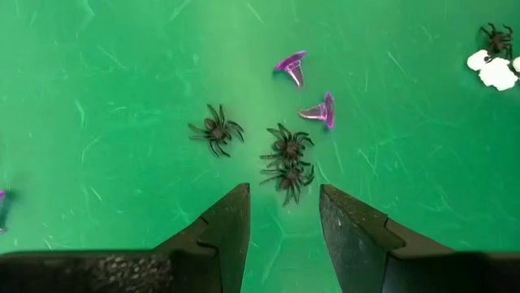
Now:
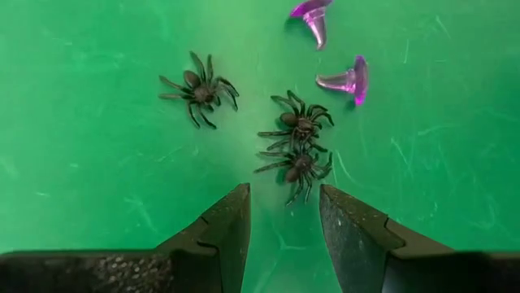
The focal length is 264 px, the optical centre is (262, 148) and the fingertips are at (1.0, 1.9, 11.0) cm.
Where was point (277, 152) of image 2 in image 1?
[274, 169]
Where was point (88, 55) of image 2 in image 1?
[137, 114]
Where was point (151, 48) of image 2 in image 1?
[180, 105]
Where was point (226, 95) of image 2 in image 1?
[235, 132]
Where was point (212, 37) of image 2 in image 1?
[221, 91]
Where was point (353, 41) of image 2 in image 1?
[325, 80]
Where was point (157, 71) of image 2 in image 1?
[186, 120]
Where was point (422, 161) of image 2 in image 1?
[384, 164]
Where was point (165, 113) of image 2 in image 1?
[194, 149]
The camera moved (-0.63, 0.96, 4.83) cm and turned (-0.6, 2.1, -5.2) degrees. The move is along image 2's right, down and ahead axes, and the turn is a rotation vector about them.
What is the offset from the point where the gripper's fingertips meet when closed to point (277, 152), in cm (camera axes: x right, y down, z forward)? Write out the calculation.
Same point in image 1: (274, 169)
Lens distortion: small
Without the rotation = (274, 169) rotated by (0.6, -2.1, 5.2) degrees = (262, 167)
Shift in x = 262 − 277 = -15 px
Pixels from centre = 262 − 262 = 0 px
Depth = (focal length × move right − pixels from centre × move ahead) ÷ shift = (264 × (-0.63) − 0 × 4.83) ÷ (-15) = (-166.32 − 0) ÷ (-15) = -166.32 ÷ (-15) = 11.1 cm
Right of the camera = (x − centre x) × depth ÷ focal length = (277 − 262) × 11.1 ÷ 264 = 0.6 cm
Down from the camera = (y − centre y) × depth ÷ focal length = (152 − 148) × 11.1 ÷ 264 = 0.2 cm
Offset = (right, down, depth) − fingertips = (0.6, 0.2, 11.1) − (1.0, 1.9, 11.0) = (-0.4, -1.7, 0.1) cm
Would closing now pinch that exact spot? maybe
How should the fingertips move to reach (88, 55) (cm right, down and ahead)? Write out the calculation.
Same point in image 1: (137, 114)
Lens distortion: small
Without the rotation = (137, 114) rotated by (0.6, -2.1, 5.2) degrees = (129, 99)
Shift in y = 99 − 55 = 44 px
Pixels from centre = 99 − 148 = -49 px
Depth = (focal length × move down − pixels from centre × move ahead) ÷ shift = (264 × 0.96 − (-49) × 4.83) ÷ 44 = (253.44 − (-236.67)) ÷ 44 = 490.11 ÷ 44 = 11.1 cm
Right of the camera = (x − centre x) × depth ÷ focal length = (88 − 262) × 11.1 ÷ 264 = -7.3 cm
Down from the camera = (y − centre y) × depth ÷ focal length = (55 − 148) × 11.1 ÷ 264 = -3.9 cm
Offset = (right, down, depth) − fingertips = (-7.3, -3.9, 11.1) − (1.0, 1.9, 11.0) = (-8.3, -5.8, 0.1) cm
Would closing now pinch that exact spot? no
